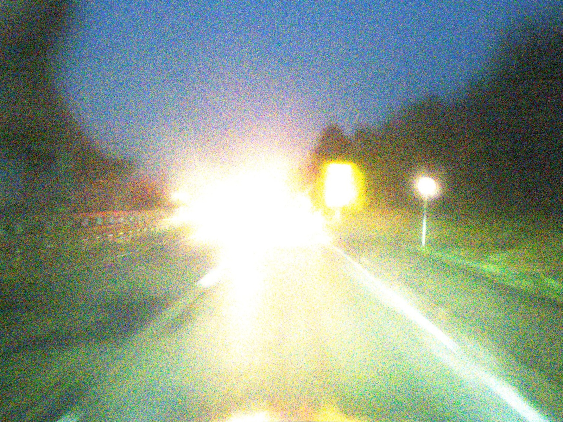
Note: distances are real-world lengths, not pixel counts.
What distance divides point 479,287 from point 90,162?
40.5 m

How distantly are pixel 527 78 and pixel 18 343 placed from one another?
1959 cm

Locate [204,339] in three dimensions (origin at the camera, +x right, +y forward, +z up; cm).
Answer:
(-91, 683, -147)

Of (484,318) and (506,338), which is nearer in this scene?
(506,338)

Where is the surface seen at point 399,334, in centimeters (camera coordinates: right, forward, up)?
(145, 696, -146)

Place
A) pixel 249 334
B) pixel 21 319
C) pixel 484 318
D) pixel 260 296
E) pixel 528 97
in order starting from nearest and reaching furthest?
pixel 249 334, pixel 484 318, pixel 21 319, pixel 260 296, pixel 528 97

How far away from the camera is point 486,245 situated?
1965 cm

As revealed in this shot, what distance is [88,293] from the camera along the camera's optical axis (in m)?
10.1

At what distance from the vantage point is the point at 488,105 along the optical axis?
2401cm

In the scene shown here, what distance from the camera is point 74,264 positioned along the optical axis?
47.6ft

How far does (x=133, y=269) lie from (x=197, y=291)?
4.56m

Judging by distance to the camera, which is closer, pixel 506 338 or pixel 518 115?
pixel 506 338

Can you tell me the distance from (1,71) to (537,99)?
59.5ft

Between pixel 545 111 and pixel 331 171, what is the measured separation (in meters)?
36.6

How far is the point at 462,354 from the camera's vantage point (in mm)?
6205

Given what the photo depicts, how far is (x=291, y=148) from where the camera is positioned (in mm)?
56233

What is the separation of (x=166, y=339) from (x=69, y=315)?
7.47 feet

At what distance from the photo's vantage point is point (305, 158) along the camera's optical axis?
56245 millimetres

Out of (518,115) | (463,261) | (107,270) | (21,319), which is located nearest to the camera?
(21,319)

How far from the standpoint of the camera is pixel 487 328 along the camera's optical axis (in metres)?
6.77

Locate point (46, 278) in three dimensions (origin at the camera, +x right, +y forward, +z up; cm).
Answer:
(-502, 1237, -138)

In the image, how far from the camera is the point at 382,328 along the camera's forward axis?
7.18m
